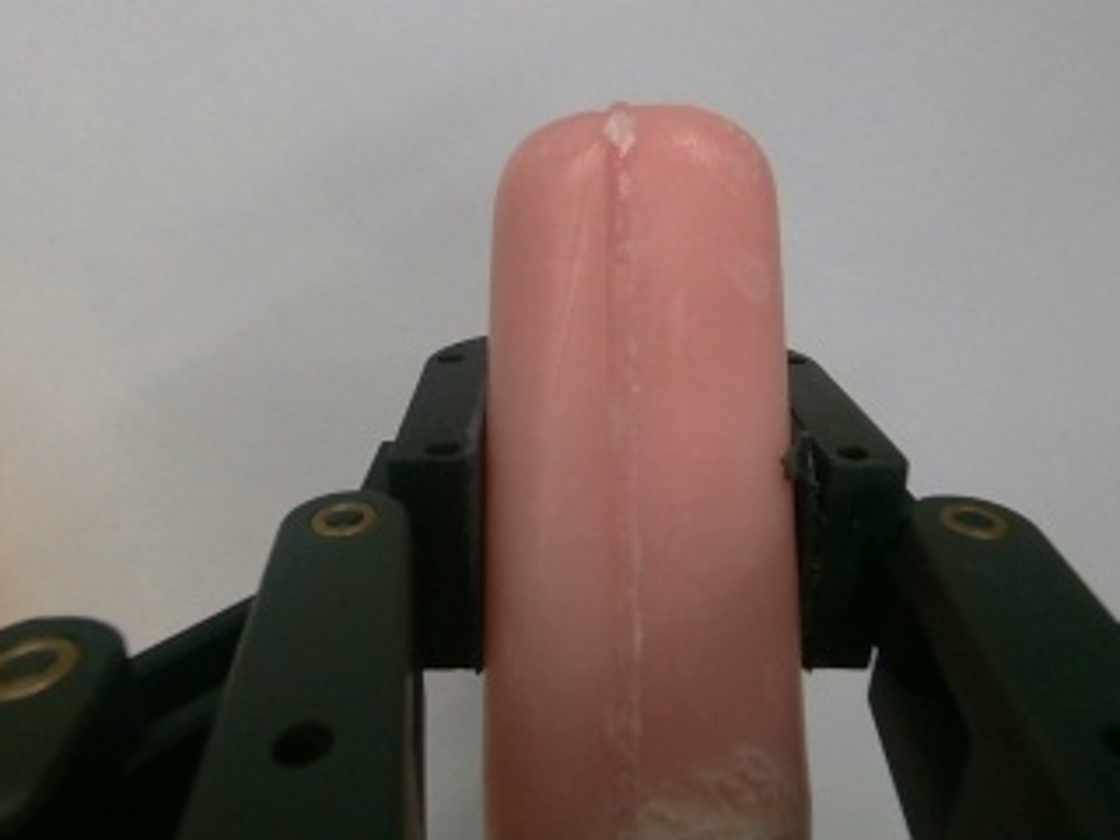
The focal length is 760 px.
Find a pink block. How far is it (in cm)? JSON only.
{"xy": [642, 589], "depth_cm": 7.5}
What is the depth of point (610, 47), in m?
0.223
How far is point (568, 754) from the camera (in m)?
0.074
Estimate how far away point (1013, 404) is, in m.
0.196
